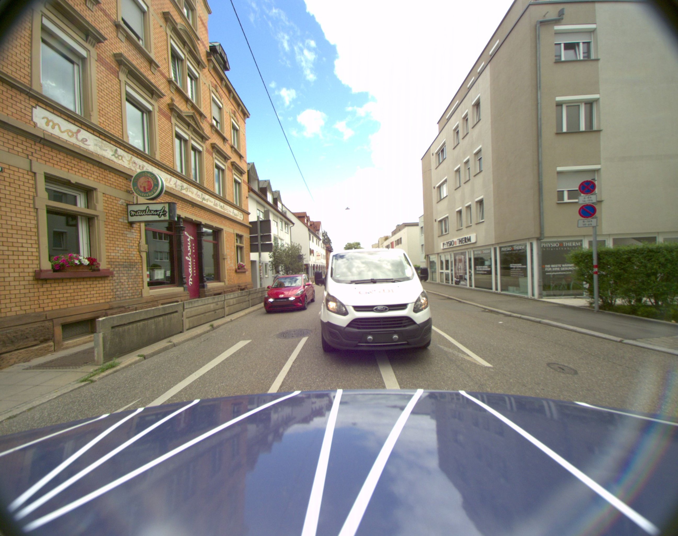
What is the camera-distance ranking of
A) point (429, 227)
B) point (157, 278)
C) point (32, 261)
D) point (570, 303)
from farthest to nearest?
1. point (429, 227)
2. point (570, 303)
3. point (157, 278)
4. point (32, 261)

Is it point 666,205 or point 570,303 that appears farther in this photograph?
point 666,205

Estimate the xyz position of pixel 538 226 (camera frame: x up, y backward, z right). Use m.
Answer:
(1.74, -9.41, 7.85)

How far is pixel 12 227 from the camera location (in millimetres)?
4362

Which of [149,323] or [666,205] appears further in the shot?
[666,205]

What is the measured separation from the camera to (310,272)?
1734 inches

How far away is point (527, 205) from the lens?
981cm

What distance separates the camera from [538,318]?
23.3 feet

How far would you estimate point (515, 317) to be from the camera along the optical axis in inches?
295

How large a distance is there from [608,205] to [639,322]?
19.0ft

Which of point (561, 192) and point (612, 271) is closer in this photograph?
point (612, 271)

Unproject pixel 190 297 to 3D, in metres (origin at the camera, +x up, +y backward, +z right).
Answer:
(-1.09, -9.51, -5.98)

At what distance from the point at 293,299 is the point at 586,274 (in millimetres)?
9340

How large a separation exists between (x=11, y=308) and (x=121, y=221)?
9.67 feet

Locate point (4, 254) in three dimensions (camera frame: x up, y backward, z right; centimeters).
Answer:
(29, -424, -599)

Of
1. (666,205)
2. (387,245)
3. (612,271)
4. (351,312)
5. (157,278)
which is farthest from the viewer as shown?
(387,245)

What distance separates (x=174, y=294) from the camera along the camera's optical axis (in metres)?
8.35

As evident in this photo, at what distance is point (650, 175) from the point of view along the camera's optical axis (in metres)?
9.34

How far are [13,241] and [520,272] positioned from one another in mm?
15408

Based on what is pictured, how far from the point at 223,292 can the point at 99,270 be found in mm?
5705

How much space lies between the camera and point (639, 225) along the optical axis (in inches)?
367

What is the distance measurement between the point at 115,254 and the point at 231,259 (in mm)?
6232

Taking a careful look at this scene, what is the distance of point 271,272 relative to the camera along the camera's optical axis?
25.3 meters
